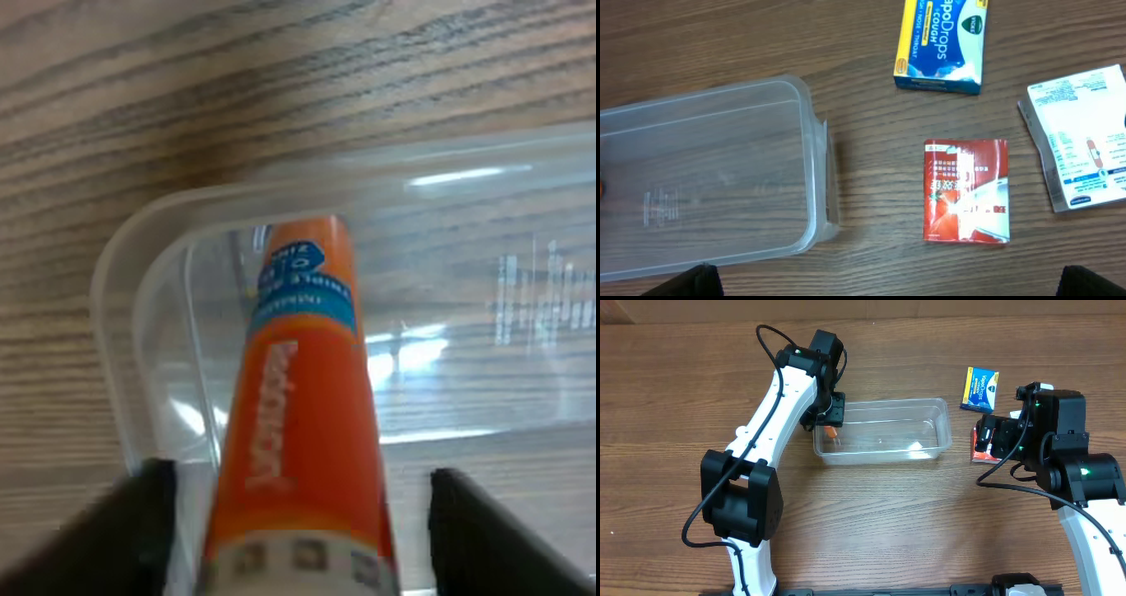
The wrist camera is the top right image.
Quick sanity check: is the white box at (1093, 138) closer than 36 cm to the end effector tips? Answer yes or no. Yes
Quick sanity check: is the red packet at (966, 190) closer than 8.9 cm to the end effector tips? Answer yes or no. No
